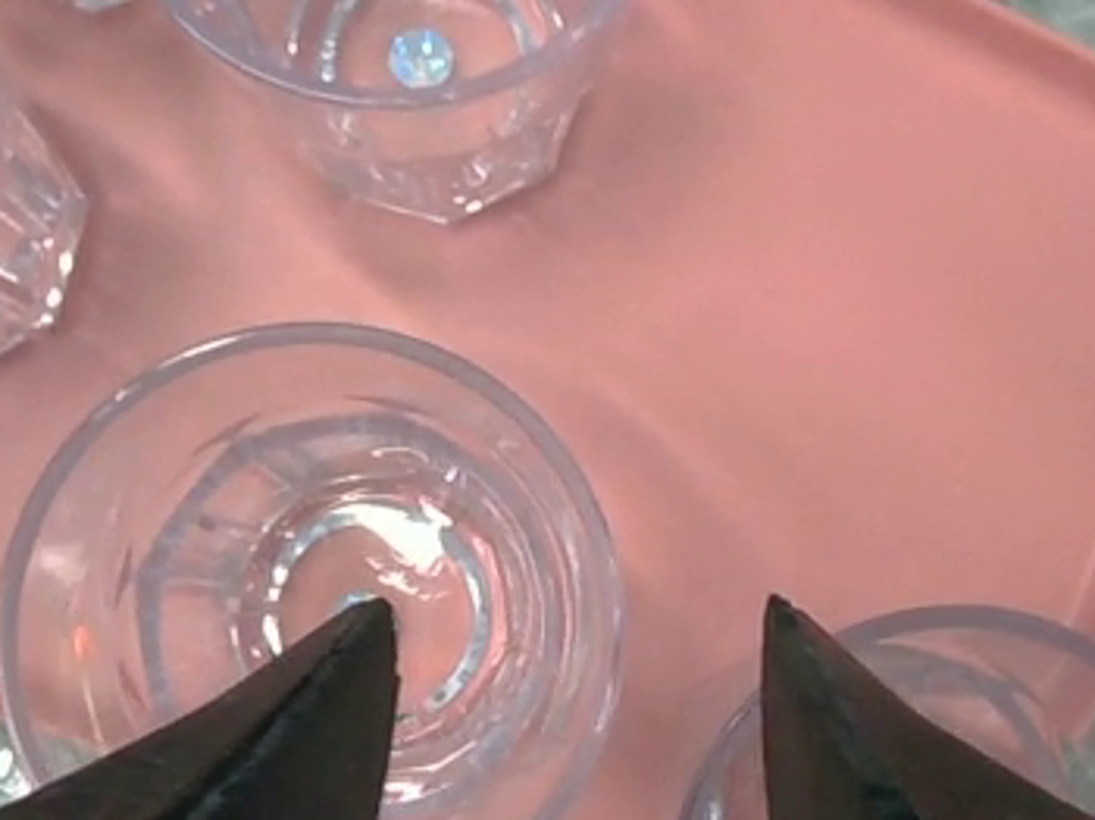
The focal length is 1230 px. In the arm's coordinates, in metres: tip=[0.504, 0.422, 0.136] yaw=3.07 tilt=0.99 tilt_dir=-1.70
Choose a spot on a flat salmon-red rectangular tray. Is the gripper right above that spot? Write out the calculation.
Flat salmon-red rectangular tray: at (905, 270)
Spot straight below the gripper: (551, 632)
Gap right in the picture ≈ 0.077 m
Gap up in the picture ≈ 0.078 m
Picture right, in the arm's axes = (cos(yaw), sin(yaw)) = (cos(3.07), sin(3.07)) = (-0.997, 0.072)
Picture up, in the arm's axes = (-sin(yaw), cos(yaw)) = (-0.072, -0.997)
Move = gap right × picture right + gap up × picture up = 0.077 × (-0.997, 0.072) + 0.078 × (-0.072, -0.997) = (-0.082, -0.072) m
Goal = tip + move = (0.504, 0.422) + (-0.082, -0.072) = (0.422, 0.350) m
Length of the move = √((-0.082)² + (-0.072)²) = 0.109 m
Lined up (within 0.02 m)? 0.109 ≥ 0.02, so no
